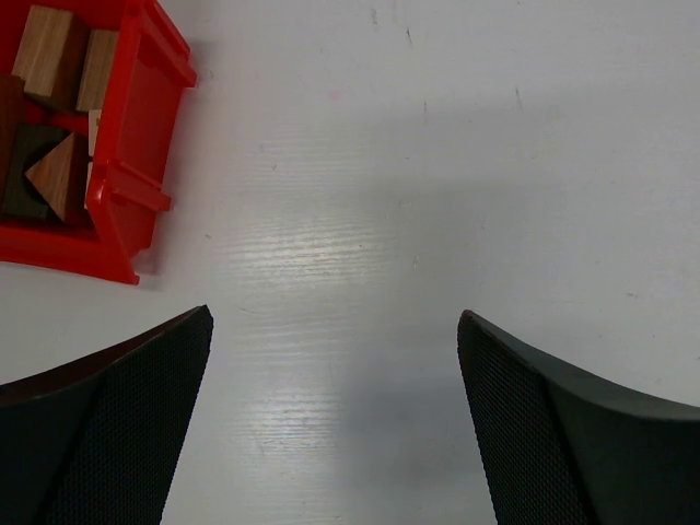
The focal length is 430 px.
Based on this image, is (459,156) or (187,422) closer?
(187,422)

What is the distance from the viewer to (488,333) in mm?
117

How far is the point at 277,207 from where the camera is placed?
11.47 inches

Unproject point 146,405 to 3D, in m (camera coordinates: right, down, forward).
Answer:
(-0.049, 0.034, 0.104)

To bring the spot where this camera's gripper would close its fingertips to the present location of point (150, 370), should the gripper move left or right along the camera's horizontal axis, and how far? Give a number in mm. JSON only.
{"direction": "left", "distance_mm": 43}

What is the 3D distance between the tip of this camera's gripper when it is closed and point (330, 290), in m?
0.14

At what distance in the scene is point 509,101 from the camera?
293 mm

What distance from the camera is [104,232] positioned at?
0.23 metres

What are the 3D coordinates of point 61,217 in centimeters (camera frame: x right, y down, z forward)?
(-17.9, -3.0, 26.5)

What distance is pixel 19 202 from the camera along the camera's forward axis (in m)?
0.26

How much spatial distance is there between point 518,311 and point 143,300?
0.25 m

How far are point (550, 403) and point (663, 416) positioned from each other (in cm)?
2.2

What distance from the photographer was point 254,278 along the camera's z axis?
0.29 metres

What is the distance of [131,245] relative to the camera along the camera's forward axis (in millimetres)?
265

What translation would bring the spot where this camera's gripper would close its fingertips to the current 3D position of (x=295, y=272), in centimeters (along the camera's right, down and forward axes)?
(-2.9, -1.3, 13.8)

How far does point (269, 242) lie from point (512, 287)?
0.16 meters

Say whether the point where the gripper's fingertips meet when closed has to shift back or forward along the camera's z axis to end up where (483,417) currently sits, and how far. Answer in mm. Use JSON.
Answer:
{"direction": "back", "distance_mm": 32}

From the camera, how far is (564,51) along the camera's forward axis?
295 mm

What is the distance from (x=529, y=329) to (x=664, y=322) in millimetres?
88

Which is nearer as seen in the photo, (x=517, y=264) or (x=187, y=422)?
(x=187, y=422)

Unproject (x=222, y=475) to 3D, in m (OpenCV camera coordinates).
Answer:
(-0.082, 0.137, 0.276)

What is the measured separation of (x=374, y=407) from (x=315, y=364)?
4.7 cm

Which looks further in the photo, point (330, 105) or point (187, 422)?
point (330, 105)

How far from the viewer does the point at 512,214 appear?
0.29m

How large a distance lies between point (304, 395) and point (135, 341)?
183 mm
